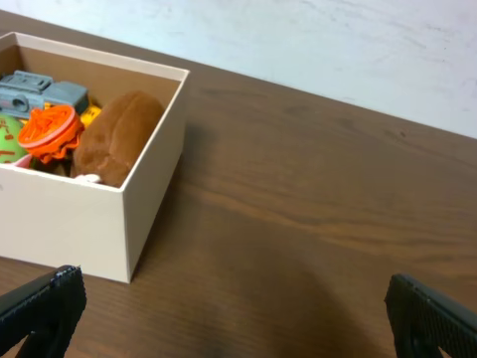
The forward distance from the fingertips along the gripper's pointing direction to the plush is 184mm.
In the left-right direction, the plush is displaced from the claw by 99mm left.
